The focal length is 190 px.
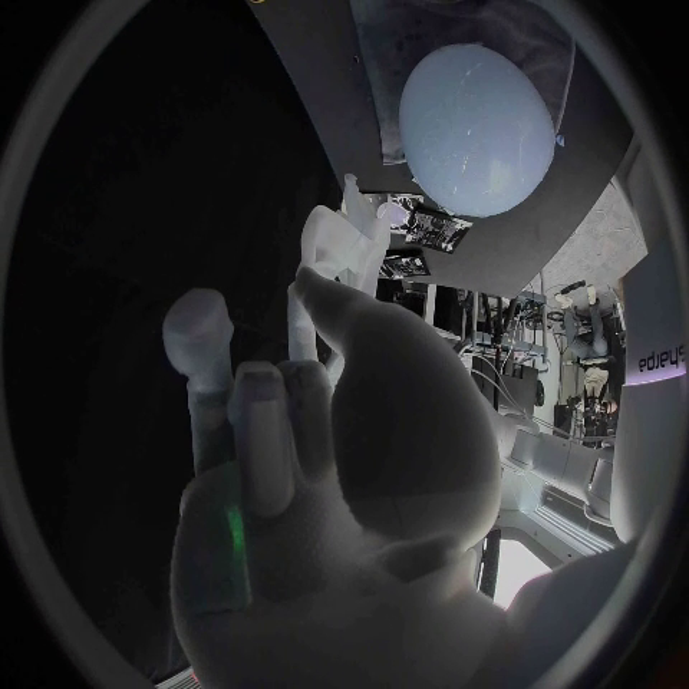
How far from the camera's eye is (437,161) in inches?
5.82

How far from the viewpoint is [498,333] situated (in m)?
0.664

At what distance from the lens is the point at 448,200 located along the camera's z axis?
0.178 metres

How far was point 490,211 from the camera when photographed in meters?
0.163

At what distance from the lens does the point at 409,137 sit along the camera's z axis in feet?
0.511

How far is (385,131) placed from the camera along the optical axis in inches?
9.97

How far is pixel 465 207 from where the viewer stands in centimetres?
17.2

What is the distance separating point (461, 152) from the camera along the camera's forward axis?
0.124m
